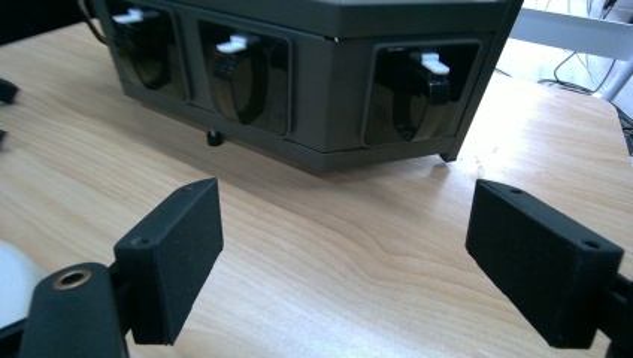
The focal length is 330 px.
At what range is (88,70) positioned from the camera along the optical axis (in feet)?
1.32

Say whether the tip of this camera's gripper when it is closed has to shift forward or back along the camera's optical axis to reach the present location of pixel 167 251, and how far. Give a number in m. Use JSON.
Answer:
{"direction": "back", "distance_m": 0.044}

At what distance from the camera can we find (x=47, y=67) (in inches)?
15.84

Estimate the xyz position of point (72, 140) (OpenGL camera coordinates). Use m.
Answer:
(-0.227, 0.035, -0.300)

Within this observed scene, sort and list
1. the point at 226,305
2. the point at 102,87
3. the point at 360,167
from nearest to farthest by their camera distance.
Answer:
the point at 226,305
the point at 360,167
the point at 102,87

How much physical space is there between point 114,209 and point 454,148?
0.930 feet

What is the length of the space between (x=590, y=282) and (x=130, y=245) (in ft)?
0.31

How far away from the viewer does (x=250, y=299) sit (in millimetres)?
194

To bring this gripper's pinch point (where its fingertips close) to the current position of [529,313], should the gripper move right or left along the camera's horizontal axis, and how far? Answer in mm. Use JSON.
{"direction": "right", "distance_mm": 42}

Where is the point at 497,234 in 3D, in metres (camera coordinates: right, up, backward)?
(0.049, -0.015, -0.087)

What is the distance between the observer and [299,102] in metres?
0.24

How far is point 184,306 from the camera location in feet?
0.25

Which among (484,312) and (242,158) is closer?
(484,312)

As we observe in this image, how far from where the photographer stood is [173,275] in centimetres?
7.1

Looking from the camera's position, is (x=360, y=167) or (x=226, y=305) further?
(x=360, y=167)

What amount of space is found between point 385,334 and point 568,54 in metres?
2.58

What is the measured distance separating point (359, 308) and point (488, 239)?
0.399 feet

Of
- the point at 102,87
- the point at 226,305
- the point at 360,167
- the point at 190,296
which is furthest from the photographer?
the point at 102,87

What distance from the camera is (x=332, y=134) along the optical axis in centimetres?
24.5

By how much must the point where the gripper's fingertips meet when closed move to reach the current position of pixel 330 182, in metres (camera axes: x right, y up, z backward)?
(0.003, 0.003, -0.159)

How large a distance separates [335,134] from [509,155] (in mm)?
181

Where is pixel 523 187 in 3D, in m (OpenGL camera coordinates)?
(0.176, -0.007, -0.275)

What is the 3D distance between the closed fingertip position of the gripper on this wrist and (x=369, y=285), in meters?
0.11

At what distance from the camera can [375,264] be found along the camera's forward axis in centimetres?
21.6

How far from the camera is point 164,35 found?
27.1 cm

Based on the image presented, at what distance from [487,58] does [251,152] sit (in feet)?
0.67
